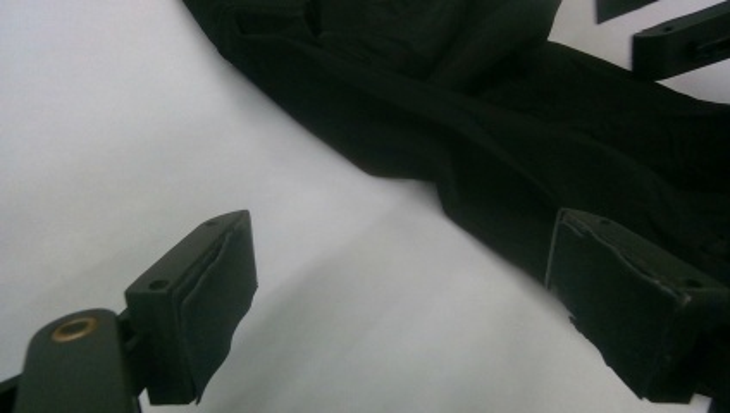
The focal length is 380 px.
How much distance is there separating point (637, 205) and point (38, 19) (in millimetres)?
290

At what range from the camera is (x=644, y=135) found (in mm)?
210

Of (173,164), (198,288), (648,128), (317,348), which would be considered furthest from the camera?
(648,128)

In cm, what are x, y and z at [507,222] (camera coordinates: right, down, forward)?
(5.9, 0.7, 15.4)

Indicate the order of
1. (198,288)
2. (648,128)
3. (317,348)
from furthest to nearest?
(648,128) → (317,348) → (198,288)

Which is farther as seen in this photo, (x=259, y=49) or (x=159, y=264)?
(x=259, y=49)

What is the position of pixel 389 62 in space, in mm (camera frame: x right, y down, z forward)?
(13, -76, 196)

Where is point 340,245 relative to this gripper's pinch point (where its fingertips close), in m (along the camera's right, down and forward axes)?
(-0.019, 0.008, 0.033)

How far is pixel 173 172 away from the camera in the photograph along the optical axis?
0.148 metres

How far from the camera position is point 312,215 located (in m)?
0.151

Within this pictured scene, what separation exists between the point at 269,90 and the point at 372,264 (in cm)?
9.4

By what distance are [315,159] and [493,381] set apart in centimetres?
11.1

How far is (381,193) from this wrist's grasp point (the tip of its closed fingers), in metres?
0.048

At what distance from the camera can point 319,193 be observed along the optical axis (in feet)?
0.510

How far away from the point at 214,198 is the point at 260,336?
57mm

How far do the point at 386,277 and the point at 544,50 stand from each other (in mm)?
186

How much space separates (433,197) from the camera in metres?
0.165

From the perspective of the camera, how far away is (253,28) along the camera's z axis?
0.587 ft

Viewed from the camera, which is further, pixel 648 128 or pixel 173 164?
pixel 648 128

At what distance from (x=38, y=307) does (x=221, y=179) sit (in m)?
0.070

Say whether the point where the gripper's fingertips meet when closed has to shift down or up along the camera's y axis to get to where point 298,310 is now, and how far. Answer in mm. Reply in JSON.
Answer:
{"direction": "down", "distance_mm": 29}

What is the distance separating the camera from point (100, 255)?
126 mm

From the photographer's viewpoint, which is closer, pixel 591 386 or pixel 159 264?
pixel 159 264

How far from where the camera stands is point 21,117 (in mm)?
145

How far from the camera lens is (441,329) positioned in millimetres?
139

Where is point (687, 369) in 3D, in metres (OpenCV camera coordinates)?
(0.055, 0.027, 0.063)

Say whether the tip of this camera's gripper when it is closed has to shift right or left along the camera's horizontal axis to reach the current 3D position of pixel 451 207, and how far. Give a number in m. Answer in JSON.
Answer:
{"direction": "right", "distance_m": 0.028}
